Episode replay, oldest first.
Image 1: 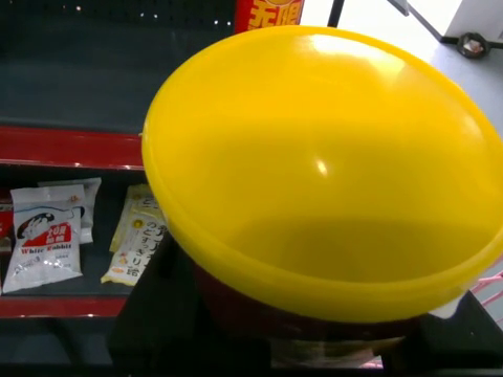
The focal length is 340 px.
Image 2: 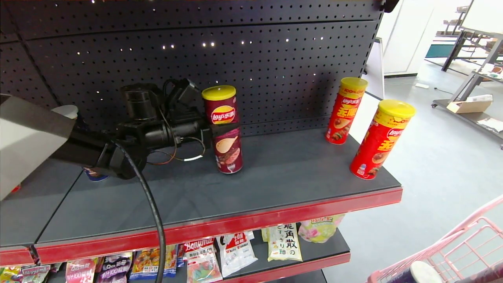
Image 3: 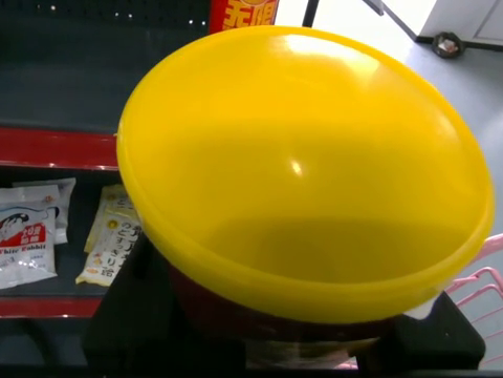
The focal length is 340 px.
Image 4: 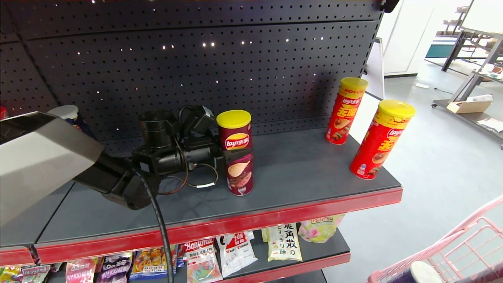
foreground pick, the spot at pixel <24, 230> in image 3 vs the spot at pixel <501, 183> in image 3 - the spot at pixel <24, 230> in image 3
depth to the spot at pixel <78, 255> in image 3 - 70.9 cm
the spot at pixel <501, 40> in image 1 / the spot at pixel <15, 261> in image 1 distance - 431.4 cm
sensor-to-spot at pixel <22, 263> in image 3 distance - 65.4 cm
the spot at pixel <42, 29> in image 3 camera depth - 50.9 cm
